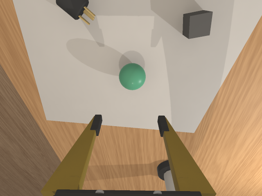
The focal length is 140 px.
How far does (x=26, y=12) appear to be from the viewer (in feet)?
0.64

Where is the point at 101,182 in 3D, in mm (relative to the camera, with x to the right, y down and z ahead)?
(-99, 282, 477)

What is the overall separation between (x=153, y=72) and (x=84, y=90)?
0.13 meters

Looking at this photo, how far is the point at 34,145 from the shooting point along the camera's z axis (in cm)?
137.4

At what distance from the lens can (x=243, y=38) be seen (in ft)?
0.71

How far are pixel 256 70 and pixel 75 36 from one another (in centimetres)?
30.5

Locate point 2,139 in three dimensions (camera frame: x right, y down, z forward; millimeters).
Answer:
(-1192, 383, 1318)

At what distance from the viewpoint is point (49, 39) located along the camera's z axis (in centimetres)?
21.5

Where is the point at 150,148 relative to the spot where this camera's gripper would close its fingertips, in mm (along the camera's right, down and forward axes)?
(53, 110, 209)

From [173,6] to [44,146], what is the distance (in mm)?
1605

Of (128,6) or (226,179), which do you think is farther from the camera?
(226,179)

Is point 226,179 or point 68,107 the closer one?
point 68,107

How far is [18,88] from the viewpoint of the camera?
26.4 cm

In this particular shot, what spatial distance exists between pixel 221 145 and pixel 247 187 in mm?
301

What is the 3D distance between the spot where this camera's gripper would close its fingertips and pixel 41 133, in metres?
1.40

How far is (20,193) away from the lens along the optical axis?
1976 millimetres

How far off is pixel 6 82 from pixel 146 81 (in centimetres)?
114.2

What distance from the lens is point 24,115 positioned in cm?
114.7

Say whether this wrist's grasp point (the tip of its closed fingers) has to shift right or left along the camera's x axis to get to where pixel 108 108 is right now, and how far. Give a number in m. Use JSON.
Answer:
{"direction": "left", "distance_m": 0.045}

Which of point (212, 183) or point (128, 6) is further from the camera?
point (212, 183)

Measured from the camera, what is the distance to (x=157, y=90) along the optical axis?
269 millimetres

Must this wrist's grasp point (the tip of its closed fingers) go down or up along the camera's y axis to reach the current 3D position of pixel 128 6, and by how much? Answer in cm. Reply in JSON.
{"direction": "up", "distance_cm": 14.6}

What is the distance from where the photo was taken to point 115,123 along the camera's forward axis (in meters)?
0.32

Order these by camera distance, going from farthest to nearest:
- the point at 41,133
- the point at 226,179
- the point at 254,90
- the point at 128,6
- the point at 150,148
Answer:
the point at 41,133, the point at 226,179, the point at 150,148, the point at 254,90, the point at 128,6

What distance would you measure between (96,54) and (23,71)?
0.13 meters

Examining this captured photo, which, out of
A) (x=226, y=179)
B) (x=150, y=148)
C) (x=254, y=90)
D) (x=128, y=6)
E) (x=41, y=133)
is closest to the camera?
(x=128, y=6)

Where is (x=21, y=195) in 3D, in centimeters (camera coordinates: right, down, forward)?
(-154.5, 138.9, 202.2)
